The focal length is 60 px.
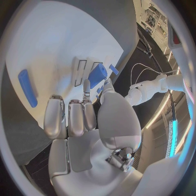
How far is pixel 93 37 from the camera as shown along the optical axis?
0.082 metres

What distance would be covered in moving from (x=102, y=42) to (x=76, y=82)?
100 millimetres

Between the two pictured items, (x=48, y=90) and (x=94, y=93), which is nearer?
(x=48, y=90)

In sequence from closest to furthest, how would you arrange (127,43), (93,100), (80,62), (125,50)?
1. (80,62)
2. (127,43)
3. (125,50)
4. (93,100)

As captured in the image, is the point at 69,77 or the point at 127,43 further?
the point at 127,43

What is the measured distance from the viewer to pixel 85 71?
0.377 feet

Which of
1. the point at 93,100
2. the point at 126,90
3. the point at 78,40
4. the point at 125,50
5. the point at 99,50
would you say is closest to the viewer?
the point at 78,40

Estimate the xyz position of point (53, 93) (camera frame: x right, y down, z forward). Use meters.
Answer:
(-0.087, -0.008, 0.091)

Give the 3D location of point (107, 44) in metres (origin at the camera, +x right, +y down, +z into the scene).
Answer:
(0.030, -0.116, 0.120)

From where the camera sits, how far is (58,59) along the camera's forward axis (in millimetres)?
65

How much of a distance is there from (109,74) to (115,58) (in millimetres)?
95

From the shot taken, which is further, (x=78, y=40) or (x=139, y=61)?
(x=139, y=61)

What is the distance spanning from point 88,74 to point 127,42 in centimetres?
26.7

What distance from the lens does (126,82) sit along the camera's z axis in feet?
2.063

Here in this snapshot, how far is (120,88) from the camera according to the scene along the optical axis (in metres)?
0.700

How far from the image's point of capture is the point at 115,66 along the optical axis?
287mm

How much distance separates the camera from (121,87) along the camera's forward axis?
68.5cm

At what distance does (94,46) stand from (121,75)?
64.8 centimetres

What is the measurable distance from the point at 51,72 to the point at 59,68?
14mm

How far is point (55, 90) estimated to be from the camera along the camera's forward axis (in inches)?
3.64

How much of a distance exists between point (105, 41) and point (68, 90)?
0.138 m

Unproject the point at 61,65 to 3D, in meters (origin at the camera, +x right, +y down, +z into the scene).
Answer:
(-0.058, -0.043, 0.074)

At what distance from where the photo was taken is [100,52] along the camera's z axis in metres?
0.125
